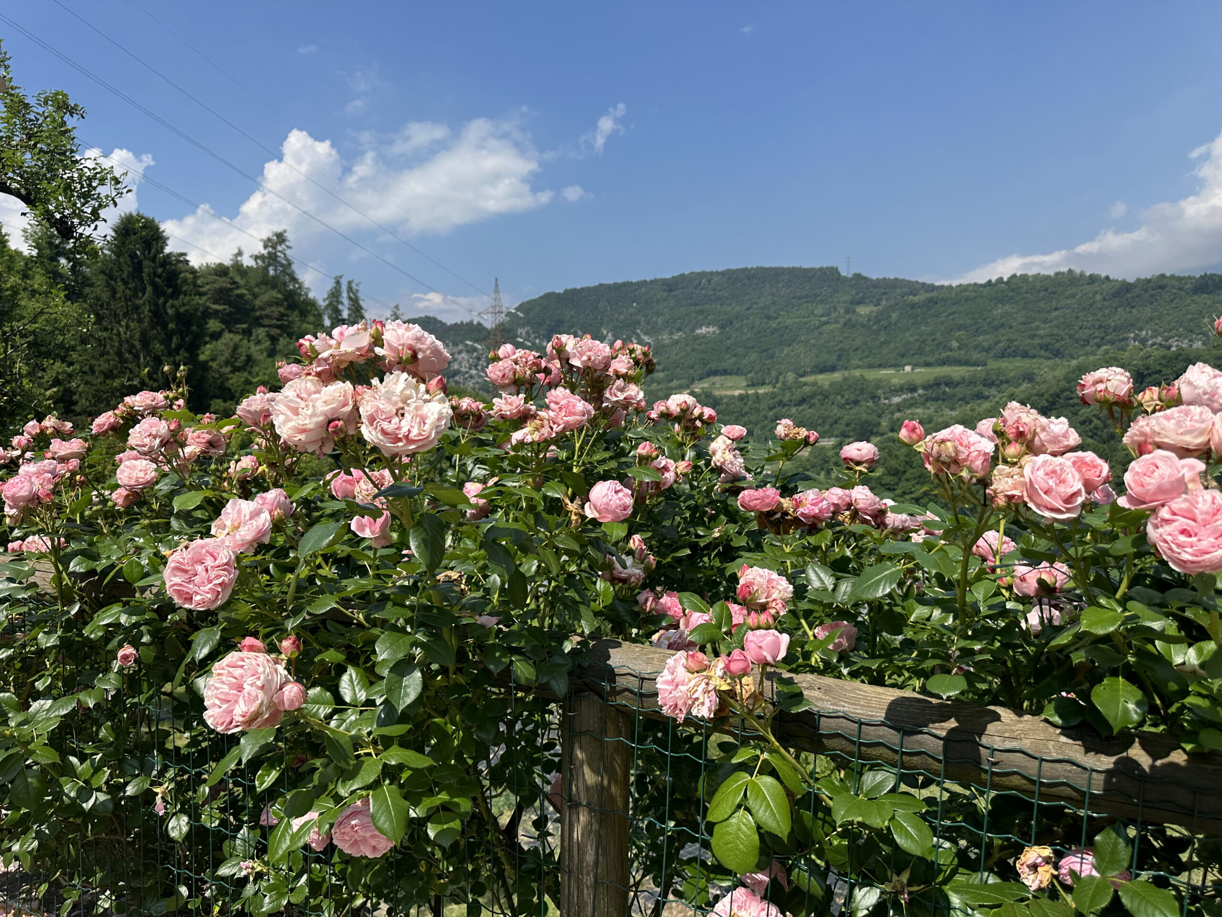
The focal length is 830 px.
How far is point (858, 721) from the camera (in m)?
0.915
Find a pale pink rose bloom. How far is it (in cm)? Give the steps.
Position in the image: (404, 416)
Edge pixels: (361, 409), (448, 423)
Apparent span = √((448 − 361)² + (423 − 409)²) = 88 px
Physical span ≈ 9.5 cm
Distance = focal length × physical span ÷ apparent span = 830 × 9.5 ÷ 88 = 89.6 cm
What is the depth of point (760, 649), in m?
0.843
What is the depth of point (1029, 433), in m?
0.864
